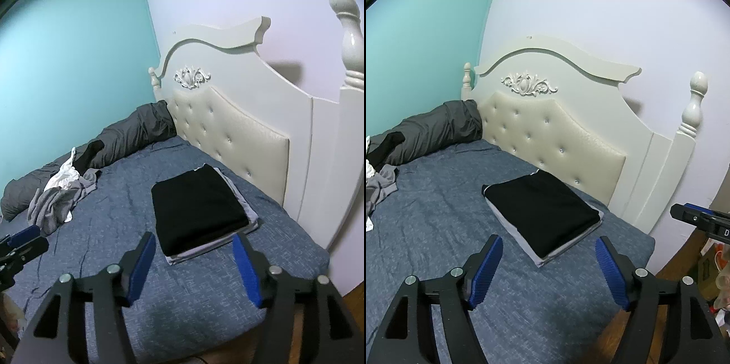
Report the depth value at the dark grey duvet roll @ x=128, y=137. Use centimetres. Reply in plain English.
The dark grey duvet roll @ x=128, y=137 sits 110.7 centimeters from the camera.
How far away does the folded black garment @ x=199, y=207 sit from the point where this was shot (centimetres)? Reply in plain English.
The folded black garment @ x=199, y=207 lies at roughly 44.3 centimeters from the camera.
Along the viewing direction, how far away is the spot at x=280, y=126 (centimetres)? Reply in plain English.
The depth of the spot at x=280, y=126 is 35.2 centimeters.
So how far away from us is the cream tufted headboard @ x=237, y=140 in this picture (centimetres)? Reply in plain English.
As far as I can tell, the cream tufted headboard @ x=237, y=140 is 53.8 centimeters from the camera.
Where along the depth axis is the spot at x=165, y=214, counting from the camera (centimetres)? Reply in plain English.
Measured from the camera, the spot at x=165, y=214 is 46.9 centimeters away.
